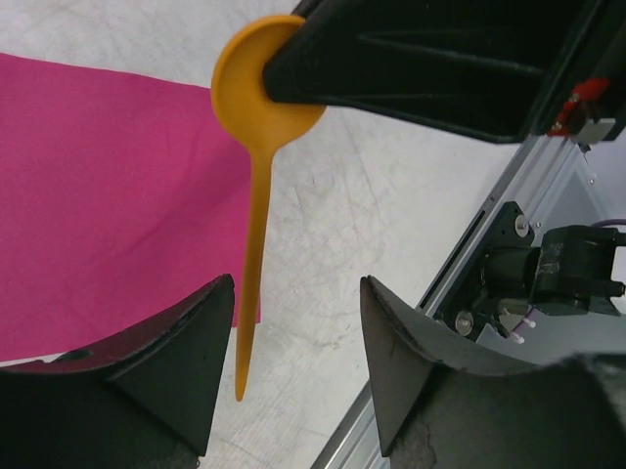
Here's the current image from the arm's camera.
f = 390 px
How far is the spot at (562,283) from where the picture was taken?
approximately 0.351 m
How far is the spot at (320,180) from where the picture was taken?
approximately 0.368 m
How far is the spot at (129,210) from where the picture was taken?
approximately 0.285 m
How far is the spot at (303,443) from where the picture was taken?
approximately 0.352 m
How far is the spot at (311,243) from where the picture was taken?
approximately 0.361 m
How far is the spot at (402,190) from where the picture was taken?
approximately 0.418 m
